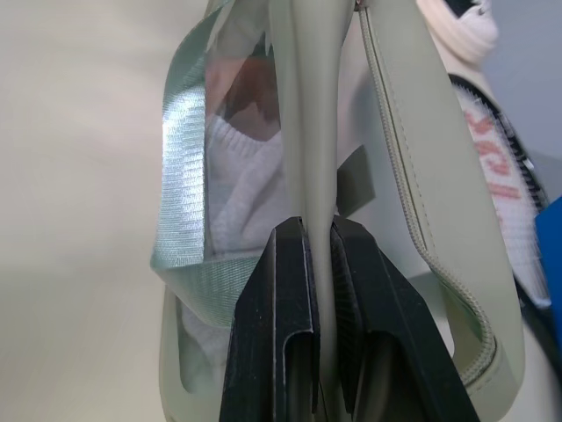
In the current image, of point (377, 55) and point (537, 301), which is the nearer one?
point (377, 55)

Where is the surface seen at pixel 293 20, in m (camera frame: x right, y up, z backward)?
(0.005, 0.055, -0.100)

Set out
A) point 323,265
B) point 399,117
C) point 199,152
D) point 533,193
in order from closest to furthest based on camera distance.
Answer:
point 323,265 < point 399,117 < point 199,152 < point 533,193

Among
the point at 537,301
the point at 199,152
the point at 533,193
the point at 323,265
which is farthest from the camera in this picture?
the point at 533,193

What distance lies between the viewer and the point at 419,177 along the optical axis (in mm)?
95

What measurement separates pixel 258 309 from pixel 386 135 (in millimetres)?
65

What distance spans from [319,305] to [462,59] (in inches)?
26.57

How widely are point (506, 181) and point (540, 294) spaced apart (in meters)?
0.167

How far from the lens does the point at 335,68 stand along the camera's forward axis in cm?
9.2

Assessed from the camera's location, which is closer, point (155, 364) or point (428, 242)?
point (428, 242)

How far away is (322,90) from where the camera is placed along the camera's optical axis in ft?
0.296

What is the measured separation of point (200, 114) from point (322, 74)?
0.301 ft

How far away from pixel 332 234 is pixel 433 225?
0.095ft

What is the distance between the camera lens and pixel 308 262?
0.071 metres

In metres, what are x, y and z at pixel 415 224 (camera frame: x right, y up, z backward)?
(0.035, -0.004, -0.088)

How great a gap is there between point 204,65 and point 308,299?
13.4 cm

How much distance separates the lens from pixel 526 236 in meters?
0.462

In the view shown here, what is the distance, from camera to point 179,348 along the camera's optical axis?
0.186 meters

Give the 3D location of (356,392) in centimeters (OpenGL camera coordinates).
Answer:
(1.5, -3.4, -6.4)

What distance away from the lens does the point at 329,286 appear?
7.4 centimetres

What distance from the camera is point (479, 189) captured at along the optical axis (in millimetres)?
101

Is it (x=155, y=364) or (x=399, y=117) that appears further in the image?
(x=155, y=364)

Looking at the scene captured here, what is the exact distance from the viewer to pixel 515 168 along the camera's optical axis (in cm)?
53.7
